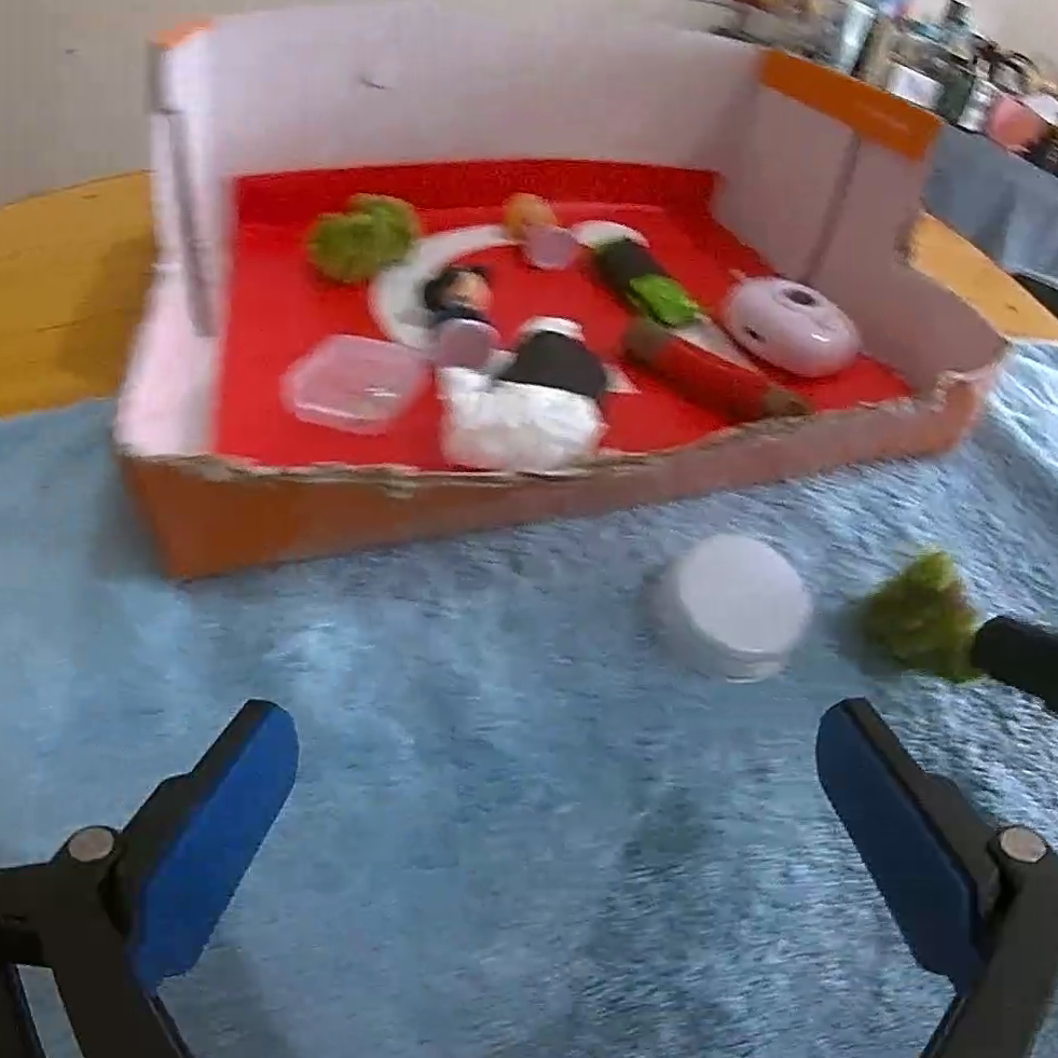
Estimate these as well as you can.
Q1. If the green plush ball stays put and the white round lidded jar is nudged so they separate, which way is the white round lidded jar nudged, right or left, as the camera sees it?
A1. right

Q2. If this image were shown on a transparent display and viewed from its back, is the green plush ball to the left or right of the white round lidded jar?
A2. right

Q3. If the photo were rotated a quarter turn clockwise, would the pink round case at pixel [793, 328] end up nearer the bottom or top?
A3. bottom

